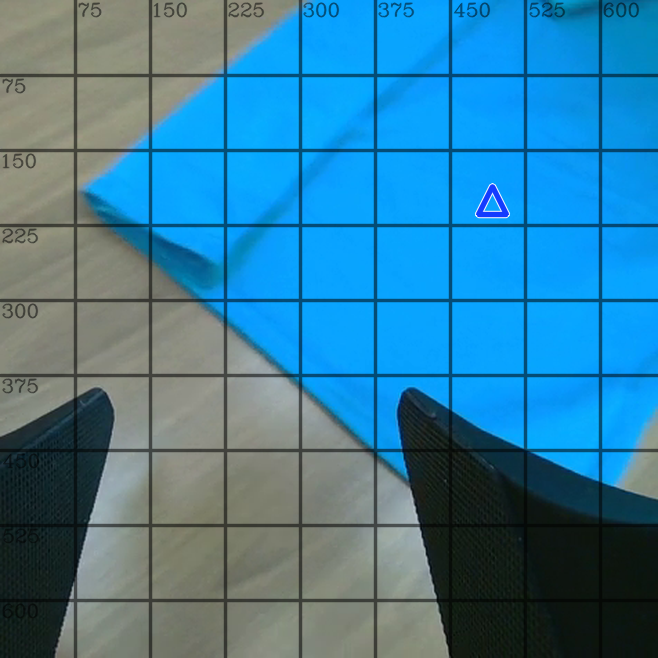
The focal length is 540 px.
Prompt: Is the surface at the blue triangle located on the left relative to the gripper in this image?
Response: no

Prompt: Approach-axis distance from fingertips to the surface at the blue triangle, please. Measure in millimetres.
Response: approximately 213 mm

